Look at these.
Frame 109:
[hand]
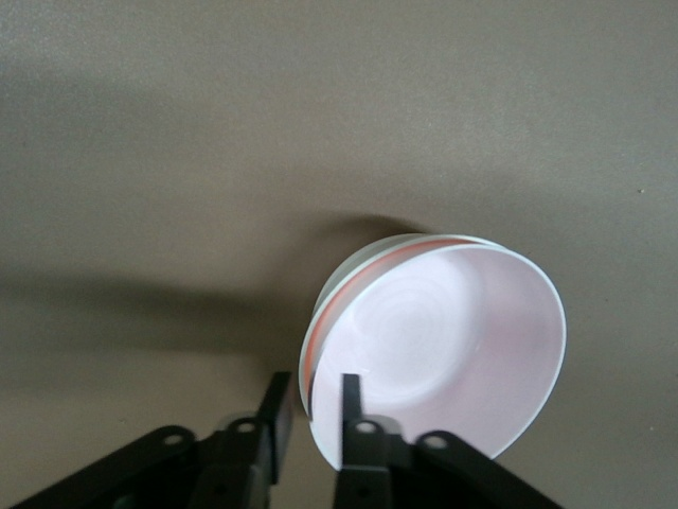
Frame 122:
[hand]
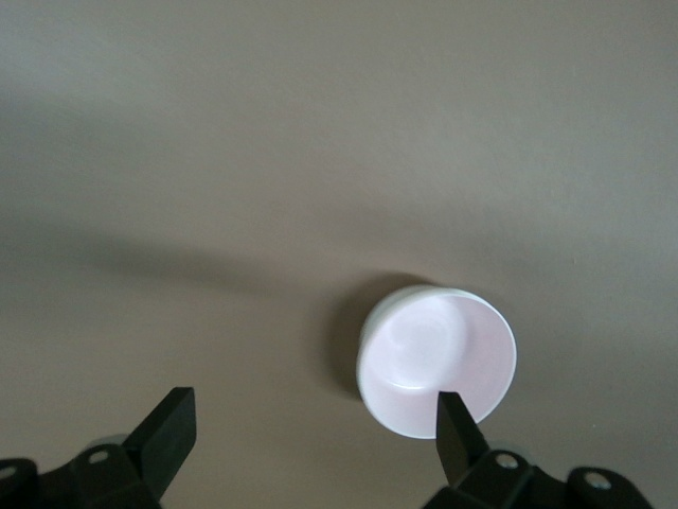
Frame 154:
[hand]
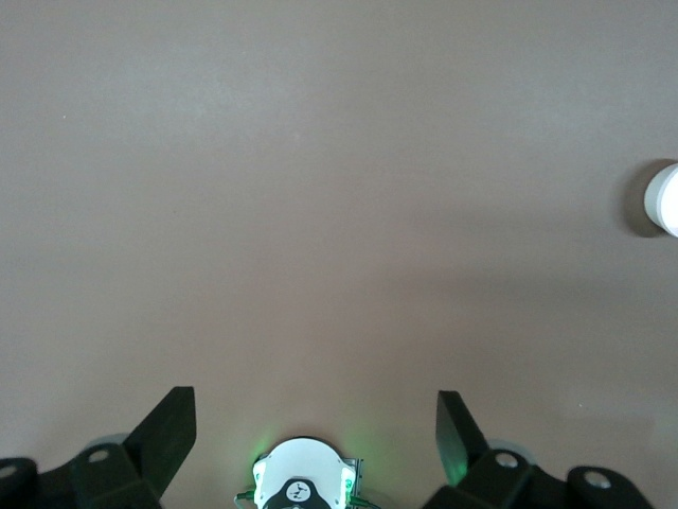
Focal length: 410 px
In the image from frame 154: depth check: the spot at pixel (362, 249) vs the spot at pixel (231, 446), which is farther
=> spot at pixel (231, 446)
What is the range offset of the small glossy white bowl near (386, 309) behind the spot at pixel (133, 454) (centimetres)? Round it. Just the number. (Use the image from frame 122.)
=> 19
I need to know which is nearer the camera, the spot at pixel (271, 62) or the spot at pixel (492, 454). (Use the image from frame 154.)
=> spot at pixel (492, 454)
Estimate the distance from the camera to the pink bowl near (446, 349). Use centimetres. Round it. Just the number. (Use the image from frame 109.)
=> 22
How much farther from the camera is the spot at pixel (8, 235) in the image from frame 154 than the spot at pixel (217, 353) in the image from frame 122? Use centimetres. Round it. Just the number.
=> 34
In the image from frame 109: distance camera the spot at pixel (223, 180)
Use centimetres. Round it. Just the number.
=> 18
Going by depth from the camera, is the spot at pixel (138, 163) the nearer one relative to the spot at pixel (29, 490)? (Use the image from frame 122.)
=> No.
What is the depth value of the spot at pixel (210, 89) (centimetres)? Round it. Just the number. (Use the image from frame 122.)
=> 27
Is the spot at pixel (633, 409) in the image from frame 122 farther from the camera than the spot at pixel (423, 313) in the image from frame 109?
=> Yes.
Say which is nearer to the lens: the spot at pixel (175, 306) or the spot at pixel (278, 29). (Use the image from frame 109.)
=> spot at pixel (278, 29)
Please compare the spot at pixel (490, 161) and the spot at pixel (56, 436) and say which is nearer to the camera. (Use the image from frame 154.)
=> spot at pixel (490, 161)
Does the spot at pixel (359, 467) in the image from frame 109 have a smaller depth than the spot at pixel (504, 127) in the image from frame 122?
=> Yes.
